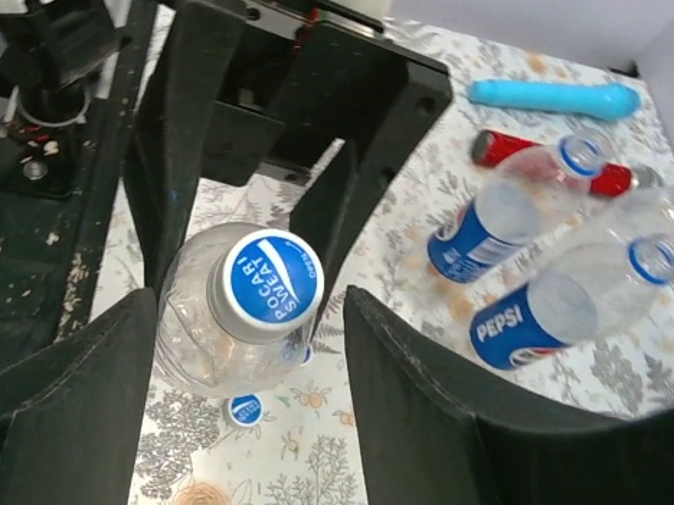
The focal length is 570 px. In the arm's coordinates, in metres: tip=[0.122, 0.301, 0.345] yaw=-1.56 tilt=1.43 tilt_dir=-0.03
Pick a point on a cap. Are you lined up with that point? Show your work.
Cap: pixel (265, 287)
Spot straight below the gripper: (248, 303)
Error right in the image ≈ 0.004 m
Error up in the image ≈ 0.004 m
Image right, in the arm's axes = (cos(yaw), sin(yaw)) = (cos(-1.56), sin(-1.56)) = (0.011, -1.000)
Image up, in the arm's axes = (-sin(yaw), cos(yaw)) = (1.000, 0.011)
Move = error right · image right + error up · image up = 0.004 · (0.011, -1.000) + 0.004 · (1.000, 0.011) = (0.004, -0.004) m
Goal = tip + move = (0.122, 0.301) + (0.004, -0.004) = (0.126, 0.297) m
Distance to move = √(0.004² + (-0.004)²) = 0.006 m
Lined up (within 0.02 m)? 0.006 < 0.02, so yes
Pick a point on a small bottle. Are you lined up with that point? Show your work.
Small bottle: pixel (598, 287)
Spot straight below the gripper: (248, 303)
Error right in the image ≈ 0.261 m
Error up in the image ≈ 0.093 m
Image right, in the arm's axes = (cos(yaw), sin(yaw)) = (cos(-1.56), sin(-1.56)) = (0.011, -1.000)
Image up, in the arm's axes = (-sin(yaw), cos(yaw)) = (1.000, 0.011)
Move = error right · image right + error up · image up = 0.261 · (0.011, -1.000) + 0.093 · (1.000, 0.011) = (0.096, -0.260) m
Goal = tip + move = (0.122, 0.301) + (0.096, -0.260) = (0.218, 0.041) m
Distance to move = √(0.096² + (-0.260)²) = 0.277 m
Lined up (within 0.02 m)? 0.277 ≥ 0.02, so no
